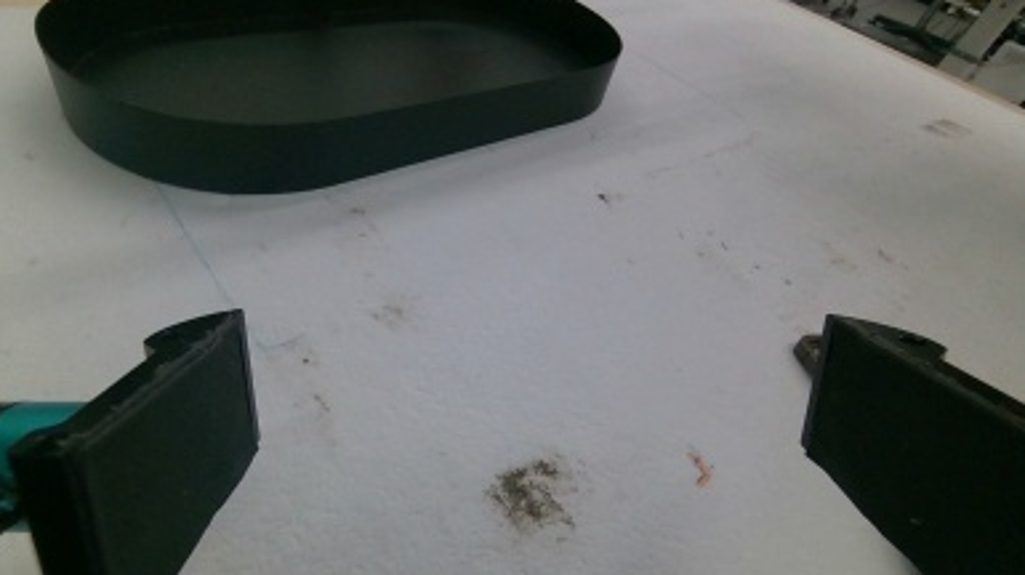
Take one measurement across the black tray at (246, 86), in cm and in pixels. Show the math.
Actual span ≈ 25.2 cm
Edges: (57, 87), (605, 87)
Span in the image = 605 - 57 = 548 px
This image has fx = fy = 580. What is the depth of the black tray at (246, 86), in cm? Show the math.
Distance from the camera = focal length × actual span / span in the image = 580 × 25.2 / 548 = 26.7 cm
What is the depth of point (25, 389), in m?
0.151
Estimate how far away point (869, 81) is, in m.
0.486
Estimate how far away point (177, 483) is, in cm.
6.9
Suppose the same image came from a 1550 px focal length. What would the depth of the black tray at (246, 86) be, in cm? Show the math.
Distance from the camera = focal length × actual span / span in the image = 1550 × 25.2 / 548 = 71.3 cm
